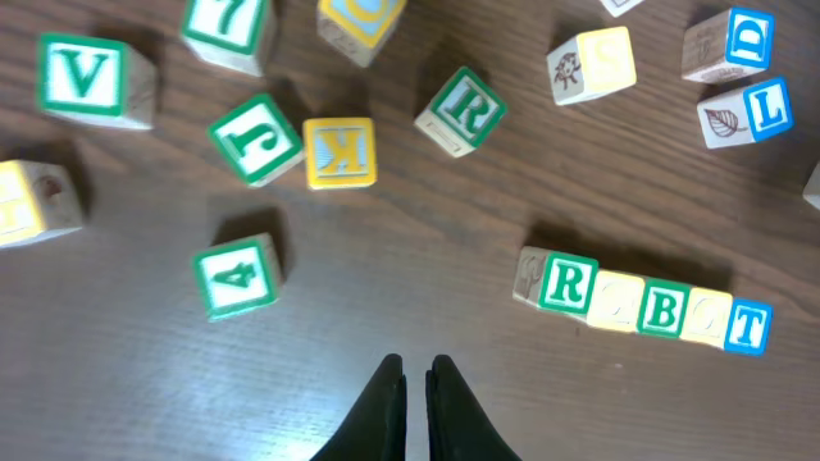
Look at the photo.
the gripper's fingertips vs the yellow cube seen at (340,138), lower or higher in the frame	lower
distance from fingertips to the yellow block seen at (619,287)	168 mm
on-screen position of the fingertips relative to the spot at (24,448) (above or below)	above
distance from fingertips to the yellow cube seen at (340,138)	122 mm
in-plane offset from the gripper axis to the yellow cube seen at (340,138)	left by 32 mm, up by 27 mm
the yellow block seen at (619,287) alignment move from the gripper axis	right by 111 mm, down by 52 mm
